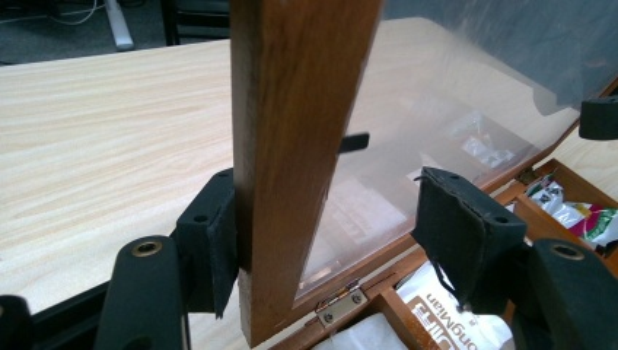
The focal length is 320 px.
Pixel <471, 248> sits 0.072 meters from the camera.
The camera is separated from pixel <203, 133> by 0.266 meters.
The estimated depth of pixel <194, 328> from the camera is 0.168 meters.
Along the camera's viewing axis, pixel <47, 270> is 0.173 meters out.
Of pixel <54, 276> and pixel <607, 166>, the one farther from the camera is pixel <607, 166>.
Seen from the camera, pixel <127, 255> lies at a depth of 0.063 meters.
